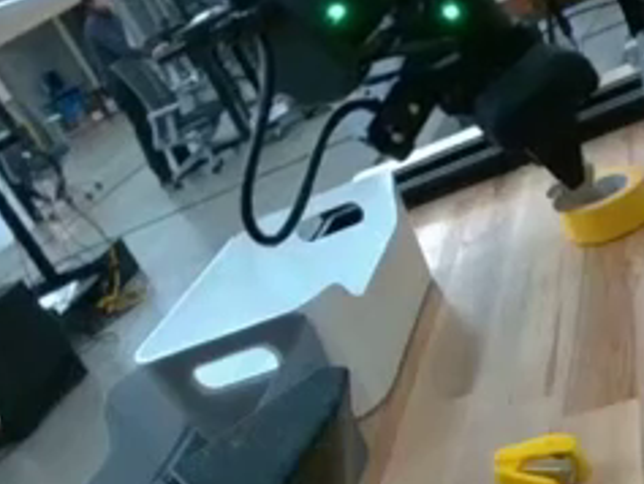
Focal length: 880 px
dist the spot at pixel <449, 1> to the spot at pixel <112, 58>?
1: 502.7 cm
2: 338.0 cm
Answer: 1
Depth of the spot at pixel <446, 167> from the viewer?
1: 172.5 cm
2: 80.9 cm
Answer: 2
I'd like the distance from the camera to the spot at pixel <449, 1>.
1: 29.0 cm
2: 47.7 cm
Answer: 2
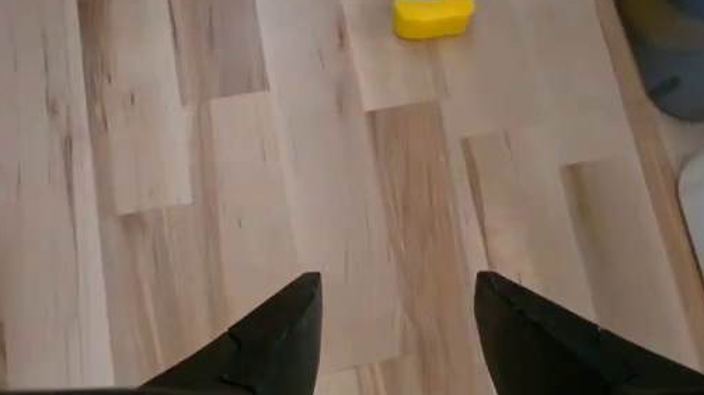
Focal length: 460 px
dist the spot at pixel <602, 334> to the spot at pixel <23, 199>?
1: 46.1 cm
2: 23.8 cm
Answer: 2
Depth of the spot at pixel <124, 226> from the viewer?
1: 5.7 cm
2: 10.9 cm
3: 3.0 cm
4: 21.0 cm
Answer: 4
I'd like the distance from the camera to the spot at pixel <675, 205>.
1: 46.9 cm
2: 22.1 cm
3: 99.6 cm
Answer: 2
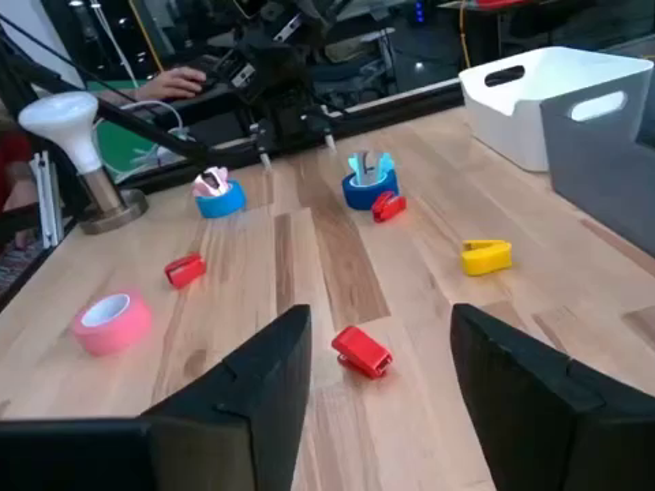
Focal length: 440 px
dist the spot at pixel <81, 229> to the spot at pixel <246, 175>?
1: 7.0 cm
2: 13.3 cm
3: 25.4 cm
4: 48.6 cm
Answer: 3
Depth of the spot at pixel <81, 229> from the viewer?
1: 107.2 cm
2: 66.4 cm
Answer: 2
I'd like the distance from the camera to the spot at pixel <625, 326>.
1: 44.5 cm
2: 26.0 cm
Answer: 2
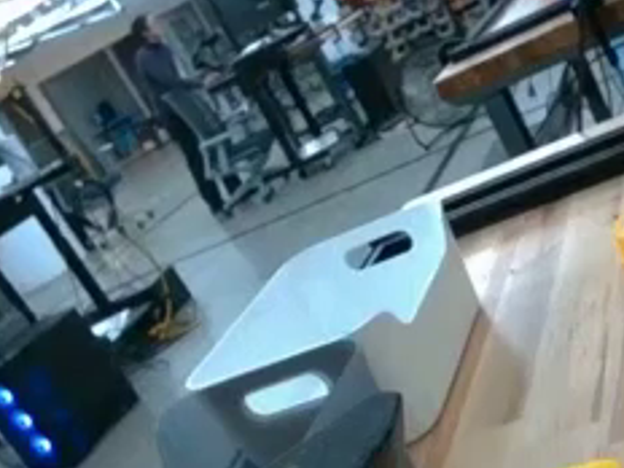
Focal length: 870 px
dist the spot at pixel <4, 4> to the spot at pixel <547, 57>?
1: 777.7 cm
2: 409.9 cm
3: 1475.6 cm
4: 216.1 cm
Answer: 2
Depth of the spot at pixel <248, 385> from the viewer?
1: 220.3 cm
2: 455.2 cm
3: 106.7 cm
4: 51.6 cm
Answer: 4
I'd like the distance from the camera to the spot at pixel <547, 57>.
1: 166.0 cm
2: 297.5 cm
3: 92.6 cm
4: 51.6 cm
Answer: 1
